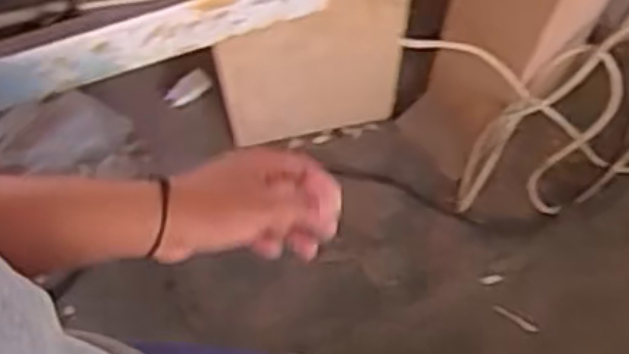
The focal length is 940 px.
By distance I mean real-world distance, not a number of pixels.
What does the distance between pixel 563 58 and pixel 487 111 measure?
19.6cm

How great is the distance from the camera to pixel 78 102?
163.1 cm

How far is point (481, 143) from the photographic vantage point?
1400 mm

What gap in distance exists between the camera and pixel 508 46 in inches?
47.83

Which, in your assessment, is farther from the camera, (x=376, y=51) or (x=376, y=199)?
(x=376, y=199)

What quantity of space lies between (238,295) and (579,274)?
1.835ft

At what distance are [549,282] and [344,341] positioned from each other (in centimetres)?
33.6

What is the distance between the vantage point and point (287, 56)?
1329 mm

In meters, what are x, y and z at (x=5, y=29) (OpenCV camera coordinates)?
(-0.300, -0.143, 0.907)

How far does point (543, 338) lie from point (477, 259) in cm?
15.7

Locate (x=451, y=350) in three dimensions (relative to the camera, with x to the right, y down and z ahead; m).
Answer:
(0.210, 0.266, 1.443)

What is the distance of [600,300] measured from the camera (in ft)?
4.873

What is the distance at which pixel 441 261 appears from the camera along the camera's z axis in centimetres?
147.2

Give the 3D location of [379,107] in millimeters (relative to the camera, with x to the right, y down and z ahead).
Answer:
(103, -111, 1494)

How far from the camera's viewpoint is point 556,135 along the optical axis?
1.453 metres

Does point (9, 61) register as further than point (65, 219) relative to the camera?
Yes

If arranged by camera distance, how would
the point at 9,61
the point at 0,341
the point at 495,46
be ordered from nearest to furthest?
the point at 0,341, the point at 9,61, the point at 495,46

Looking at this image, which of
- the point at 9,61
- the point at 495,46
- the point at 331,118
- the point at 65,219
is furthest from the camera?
the point at 331,118

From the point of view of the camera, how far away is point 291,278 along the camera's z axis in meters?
1.568

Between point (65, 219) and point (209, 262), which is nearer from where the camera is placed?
point (65, 219)

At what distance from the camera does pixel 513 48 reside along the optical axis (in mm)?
1211

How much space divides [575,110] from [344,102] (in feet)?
1.135

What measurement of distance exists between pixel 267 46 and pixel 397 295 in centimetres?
45.6
